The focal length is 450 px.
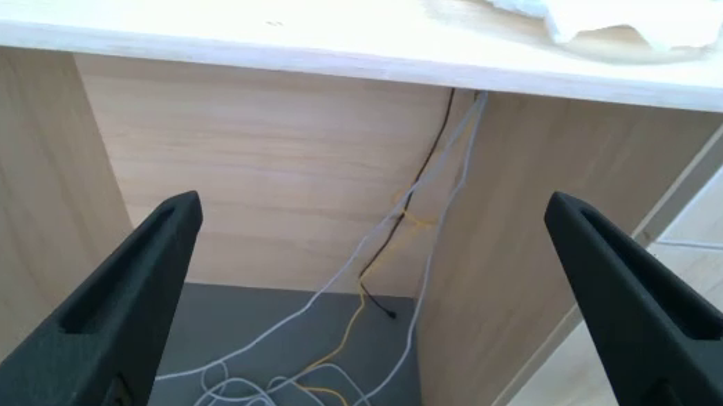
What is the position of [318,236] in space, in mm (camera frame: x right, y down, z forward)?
(-106, 84, 1127)

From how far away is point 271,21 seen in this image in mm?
298

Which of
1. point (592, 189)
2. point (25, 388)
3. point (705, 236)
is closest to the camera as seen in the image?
point (25, 388)

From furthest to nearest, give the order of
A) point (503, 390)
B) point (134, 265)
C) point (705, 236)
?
point (503, 390) → point (705, 236) → point (134, 265)

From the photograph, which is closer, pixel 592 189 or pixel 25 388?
pixel 25 388

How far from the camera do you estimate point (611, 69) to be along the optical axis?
30.0cm

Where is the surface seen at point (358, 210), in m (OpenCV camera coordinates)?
(-0.008, 0.019, 1.066)

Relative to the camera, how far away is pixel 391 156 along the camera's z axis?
96.1 centimetres

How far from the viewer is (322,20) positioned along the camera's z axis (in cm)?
31.1

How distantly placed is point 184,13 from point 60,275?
71.1cm

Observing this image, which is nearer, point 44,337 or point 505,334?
point 44,337

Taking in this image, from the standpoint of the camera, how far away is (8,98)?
2.171ft

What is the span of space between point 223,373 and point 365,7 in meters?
0.99

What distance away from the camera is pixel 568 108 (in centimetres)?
58.5

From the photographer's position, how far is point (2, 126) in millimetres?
651

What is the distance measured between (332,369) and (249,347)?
0.703ft

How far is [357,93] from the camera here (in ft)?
2.84

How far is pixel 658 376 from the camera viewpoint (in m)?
0.09

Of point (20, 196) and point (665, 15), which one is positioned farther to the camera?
point (20, 196)

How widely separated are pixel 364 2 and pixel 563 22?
0.453 ft

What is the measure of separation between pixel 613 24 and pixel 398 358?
1.00 m

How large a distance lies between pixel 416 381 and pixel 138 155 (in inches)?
32.51

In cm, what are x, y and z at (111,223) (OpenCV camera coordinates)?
(-54.7, 4.4, 98.8)
